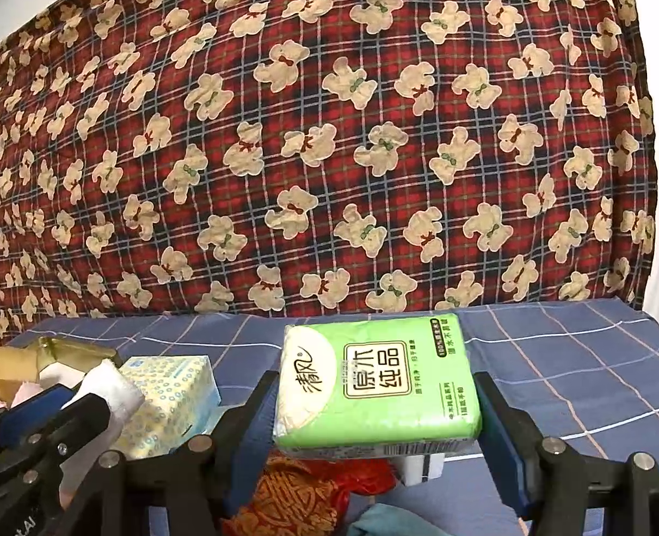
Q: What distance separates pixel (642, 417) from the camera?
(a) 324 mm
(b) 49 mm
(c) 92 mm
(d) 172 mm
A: (d) 172 mm
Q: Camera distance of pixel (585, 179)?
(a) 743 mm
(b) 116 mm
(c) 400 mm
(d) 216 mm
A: (c) 400 mm
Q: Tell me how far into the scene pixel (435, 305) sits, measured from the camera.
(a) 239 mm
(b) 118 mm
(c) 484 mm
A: (c) 484 mm
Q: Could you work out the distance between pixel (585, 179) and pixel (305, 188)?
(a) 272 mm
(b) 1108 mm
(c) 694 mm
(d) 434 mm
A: (d) 434 mm
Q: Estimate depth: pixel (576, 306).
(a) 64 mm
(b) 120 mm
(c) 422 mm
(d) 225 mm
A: (c) 422 mm
